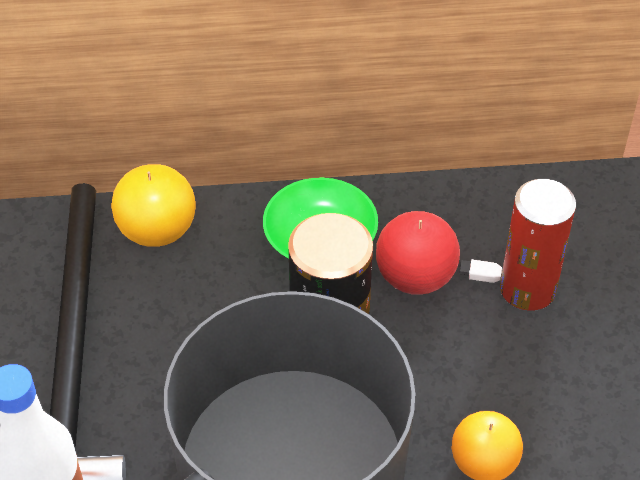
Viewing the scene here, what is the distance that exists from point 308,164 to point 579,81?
0.371 m

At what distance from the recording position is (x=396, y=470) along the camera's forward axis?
41.17 inches

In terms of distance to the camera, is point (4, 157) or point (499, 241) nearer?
point (499, 241)

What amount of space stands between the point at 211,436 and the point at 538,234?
33.5 centimetres

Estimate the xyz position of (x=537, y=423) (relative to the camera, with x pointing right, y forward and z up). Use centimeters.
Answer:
(19.2, 116.7, -16.2)

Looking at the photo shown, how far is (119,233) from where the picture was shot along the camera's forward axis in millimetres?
1305

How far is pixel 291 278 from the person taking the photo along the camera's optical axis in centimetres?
117.4

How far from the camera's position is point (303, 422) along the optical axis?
1.163m

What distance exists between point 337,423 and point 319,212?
244 mm

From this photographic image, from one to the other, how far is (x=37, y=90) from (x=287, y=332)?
2.068 feet

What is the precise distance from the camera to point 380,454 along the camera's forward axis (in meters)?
1.142

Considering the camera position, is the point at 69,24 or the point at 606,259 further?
the point at 69,24

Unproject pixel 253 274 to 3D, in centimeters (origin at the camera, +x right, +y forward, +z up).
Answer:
(-6.4, 127.2, -3.3)

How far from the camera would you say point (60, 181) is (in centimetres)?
175.7

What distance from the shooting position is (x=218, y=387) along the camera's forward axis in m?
1.170

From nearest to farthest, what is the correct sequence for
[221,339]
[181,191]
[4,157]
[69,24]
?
[221,339] < [181,191] < [69,24] < [4,157]

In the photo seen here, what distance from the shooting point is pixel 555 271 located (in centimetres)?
120.2
